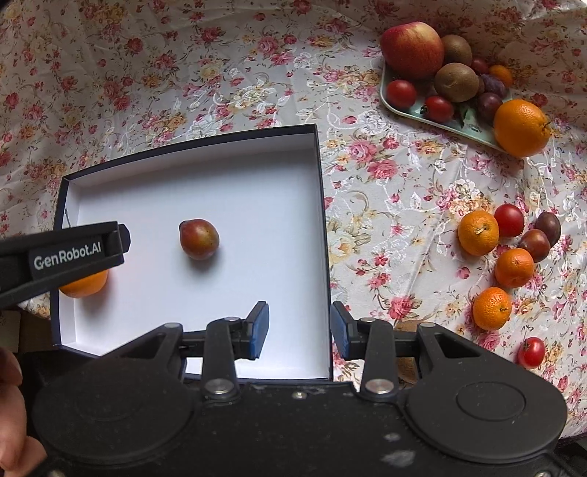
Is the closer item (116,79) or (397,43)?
(397,43)

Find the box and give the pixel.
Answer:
(319, 219)

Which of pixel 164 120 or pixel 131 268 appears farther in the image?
pixel 164 120

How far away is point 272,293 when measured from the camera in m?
0.234

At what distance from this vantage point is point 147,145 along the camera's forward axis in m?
0.283

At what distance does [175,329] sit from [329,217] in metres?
0.185

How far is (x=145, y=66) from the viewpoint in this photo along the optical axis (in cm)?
27.1

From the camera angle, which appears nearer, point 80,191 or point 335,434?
point 335,434

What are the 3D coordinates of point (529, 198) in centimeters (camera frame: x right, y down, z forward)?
(26.3, -4.9, 23.2)

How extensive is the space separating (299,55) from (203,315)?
322 mm

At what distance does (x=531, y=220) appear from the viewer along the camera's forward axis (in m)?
0.226

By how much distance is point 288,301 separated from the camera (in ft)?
0.762

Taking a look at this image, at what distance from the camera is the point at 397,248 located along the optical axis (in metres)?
0.235

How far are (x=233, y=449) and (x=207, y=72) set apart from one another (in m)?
0.377

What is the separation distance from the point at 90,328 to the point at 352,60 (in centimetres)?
45.6

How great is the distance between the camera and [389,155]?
0.254m

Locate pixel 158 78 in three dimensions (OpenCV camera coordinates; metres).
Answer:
(-0.195, -0.220, 0.286)

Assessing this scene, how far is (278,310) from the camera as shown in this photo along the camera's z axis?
23.2cm
